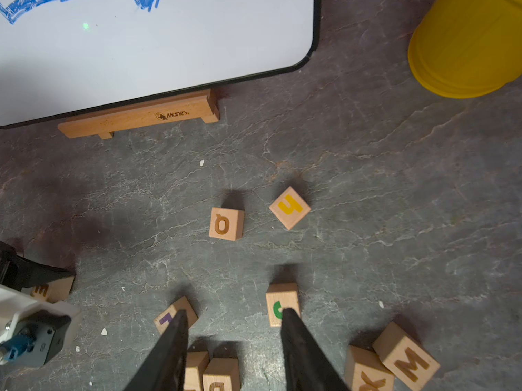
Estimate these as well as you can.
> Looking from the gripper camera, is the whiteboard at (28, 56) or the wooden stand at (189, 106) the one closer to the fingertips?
the wooden stand
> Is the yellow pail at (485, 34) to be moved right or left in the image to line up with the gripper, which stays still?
left
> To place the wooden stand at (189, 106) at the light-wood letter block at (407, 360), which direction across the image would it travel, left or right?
right
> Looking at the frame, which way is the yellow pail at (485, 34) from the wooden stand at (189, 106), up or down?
up
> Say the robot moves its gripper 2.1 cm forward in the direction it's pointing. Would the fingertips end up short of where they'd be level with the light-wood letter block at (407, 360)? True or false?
true
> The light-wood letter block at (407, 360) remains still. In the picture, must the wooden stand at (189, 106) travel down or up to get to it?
down
